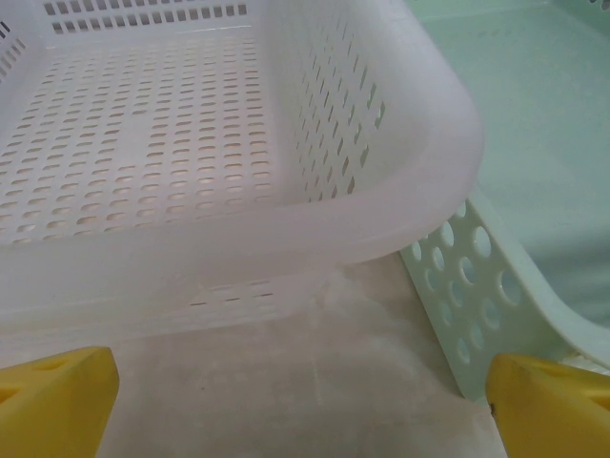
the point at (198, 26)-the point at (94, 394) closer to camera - The point at (94, 394)
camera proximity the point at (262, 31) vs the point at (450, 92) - The point at (450, 92)
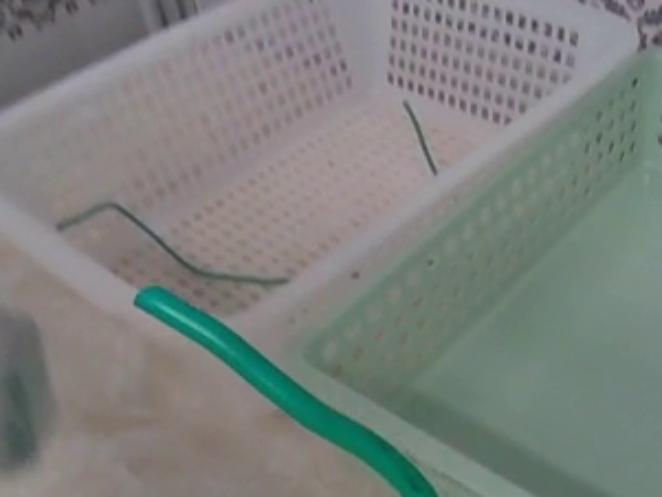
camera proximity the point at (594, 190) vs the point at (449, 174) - The point at (449, 174)
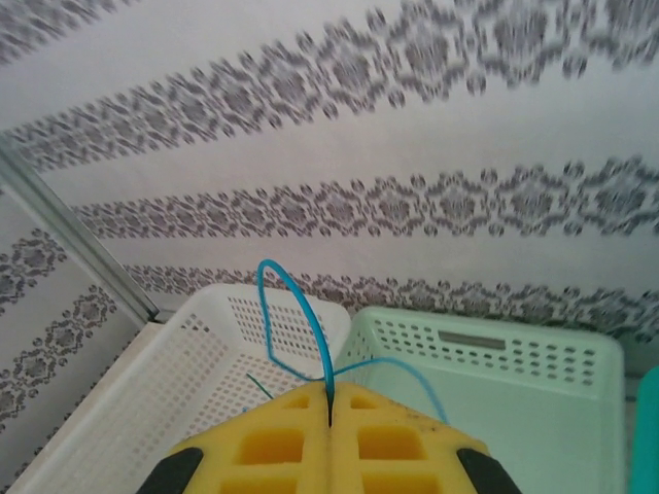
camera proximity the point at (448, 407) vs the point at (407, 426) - The point at (407, 426)
